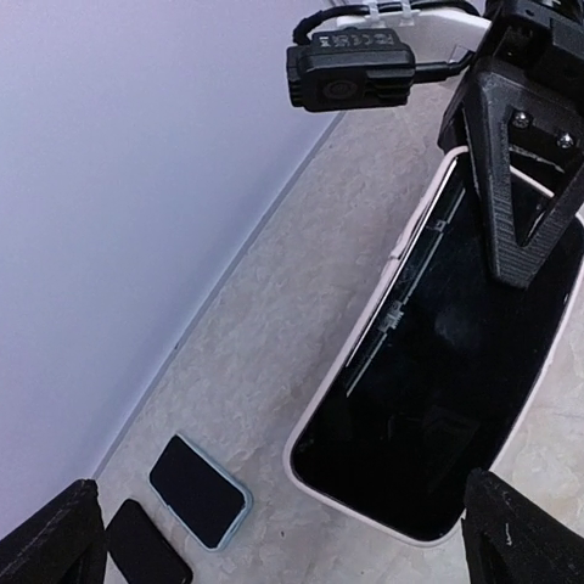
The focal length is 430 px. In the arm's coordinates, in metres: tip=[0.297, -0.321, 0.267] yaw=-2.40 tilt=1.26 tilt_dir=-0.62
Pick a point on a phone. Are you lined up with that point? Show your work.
Phone: at (207, 499)
Spot straight below the gripper: (383, 536)
Gap right in the image ≈ -0.248 m
Gap up in the image ≈ 0.092 m
Image right, in the arm's axes = (cos(yaw), sin(yaw)) = (cos(-2.40), sin(-2.40)) = (-0.737, -0.675)
Image up, in the arm's axes = (-sin(yaw), cos(yaw)) = (0.675, -0.737)
Move = gap right * image right + gap up * image up = -0.248 * (-0.737, -0.675) + 0.092 * (0.675, -0.737) = (0.245, 0.100) m
Goal = tip + move = (0.297, -0.321) + (0.245, 0.100) = (0.542, -0.221) m
Length of the move = sqrt(0.245^2 + 0.100^2) = 0.265 m
Lined up (within 0.02 m)? 0.265 >= 0.02, so no
